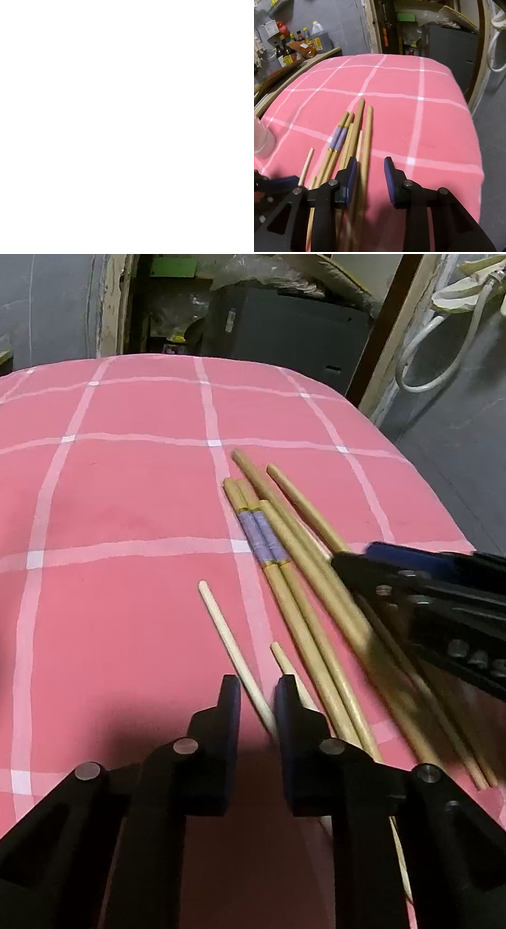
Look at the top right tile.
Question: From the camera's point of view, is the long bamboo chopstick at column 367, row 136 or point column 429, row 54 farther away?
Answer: point column 429, row 54

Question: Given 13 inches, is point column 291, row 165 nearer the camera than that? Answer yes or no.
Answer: Yes.

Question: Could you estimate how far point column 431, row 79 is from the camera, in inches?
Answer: I'd estimate 8.5 inches.

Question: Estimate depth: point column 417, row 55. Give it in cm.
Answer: Its depth is about 139.7 centimetres.

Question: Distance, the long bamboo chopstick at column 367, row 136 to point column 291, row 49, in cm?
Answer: They're about 88.1 centimetres apart.

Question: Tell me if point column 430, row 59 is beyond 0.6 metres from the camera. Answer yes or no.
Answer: No.

